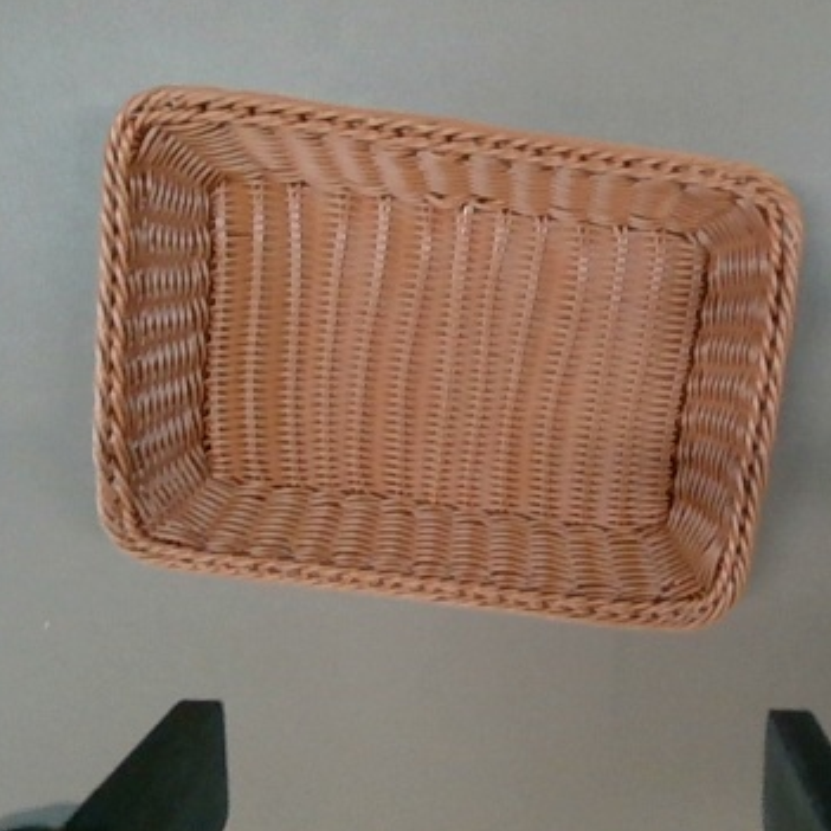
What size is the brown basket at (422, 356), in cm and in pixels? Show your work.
Real size ≈ 34.5 cm
Edge pixels: (100, 317), (777, 402)
Size in pixels = √((777 - 100)² + (402 - 317)²) = 682 px
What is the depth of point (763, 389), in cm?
47.0
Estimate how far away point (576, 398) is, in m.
0.529
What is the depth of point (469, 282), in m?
0.515
